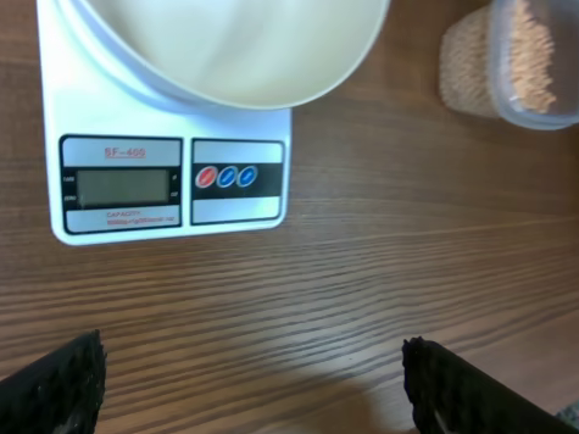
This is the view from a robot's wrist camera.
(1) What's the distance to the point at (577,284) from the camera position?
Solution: 57.7cm.
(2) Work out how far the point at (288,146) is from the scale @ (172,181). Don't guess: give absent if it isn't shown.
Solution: 8.6cm.
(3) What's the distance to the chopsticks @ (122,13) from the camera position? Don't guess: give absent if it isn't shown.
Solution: absent
